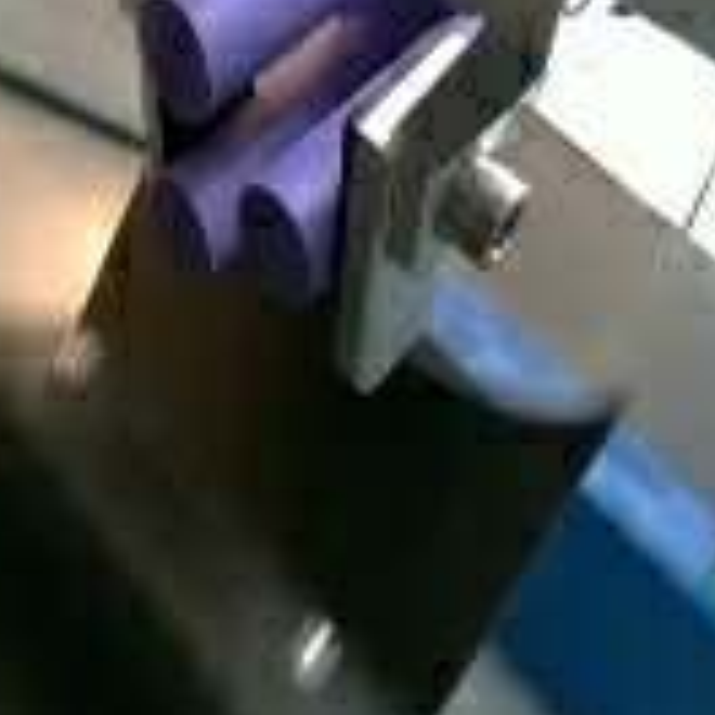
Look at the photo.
### What is the direct line distance between the spot at pixel (544, 13) and the spot at pixel (598, 116)? (Unit: centimetres)
60.8 centimetres

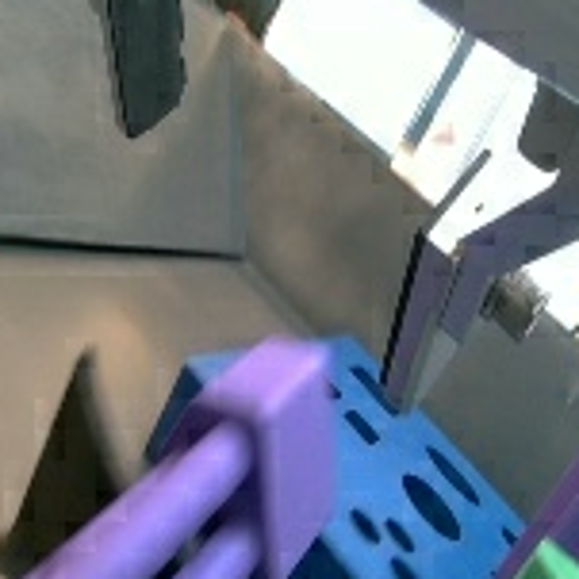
### What is the direct line distance between the spot at pixel (113, 557) and the spot at pixel (362, 285)? (Unit: centimetres)
49.3 centimetres

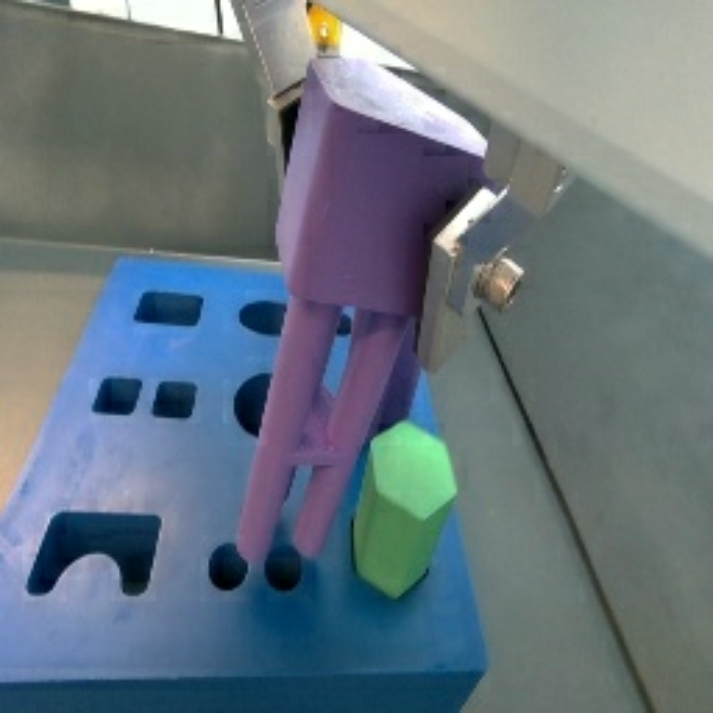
### What is the direct line distance between the spot at pixel (455, 291) and the spot at pixel (143, 614)? (Unit: centimetres)
16.8 centimetres

